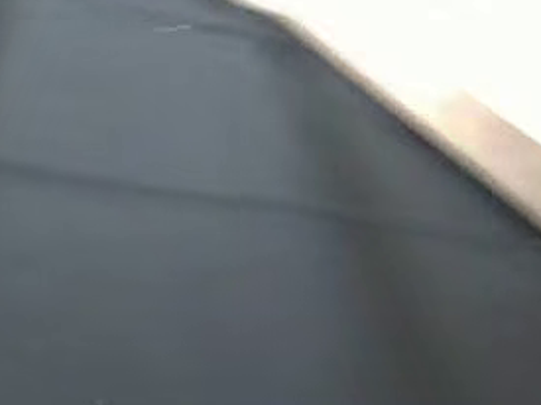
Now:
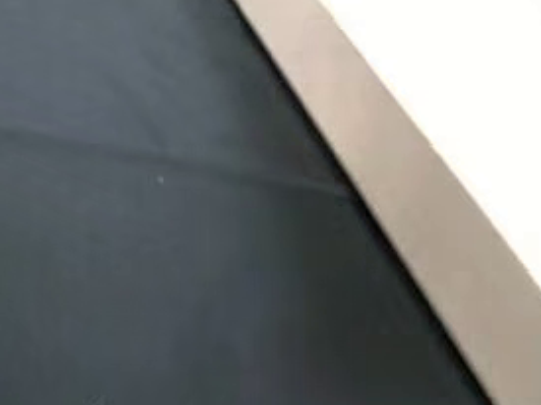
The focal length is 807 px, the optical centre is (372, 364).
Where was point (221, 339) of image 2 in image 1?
[349, 351]
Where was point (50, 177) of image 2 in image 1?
[229, 249]
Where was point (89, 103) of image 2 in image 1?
[250, 198]
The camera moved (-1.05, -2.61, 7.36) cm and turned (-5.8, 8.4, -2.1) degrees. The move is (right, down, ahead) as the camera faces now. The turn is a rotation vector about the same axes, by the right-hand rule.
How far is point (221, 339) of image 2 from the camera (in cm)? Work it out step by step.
In image 1: (349, 351)
Lens distortion: small
With the camera's turn undone = (349, 351) rotated by (5.8, -8.4, 2.1) degrees = (231, 265)
Shift in y = 265 - 339 = -74 px
Pixels from centre = 265 - 364 = -99 px
Depth = (focal length · move down - pixels from centre · move ahead) / shift = (807 · (-2.61) - (-99) · 7.36) / (-74) = (-2106.27 - (-728.64)) / (-74) = -1377.63 / (-74) = 18.6 cm
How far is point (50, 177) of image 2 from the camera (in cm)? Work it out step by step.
In image 1: (229, 249)
Lens distortion: small
With the camera's turn undone = (229, 249) rotated by (5.8, -8.4, 2.1) degrees = (105, 150)
Shift in x = 105 - 50 = 55 px
Pixels from centre = 105 - 372 = -267 px
Depth = (focal length · move right - pixels from centre · move ahead) / shift = (807 · (-1.05) - (-267) · 7.36) / 55 = (-847.35 - (-1965.12)) / 55 = 1117.77 / 55 = 20.3 cm
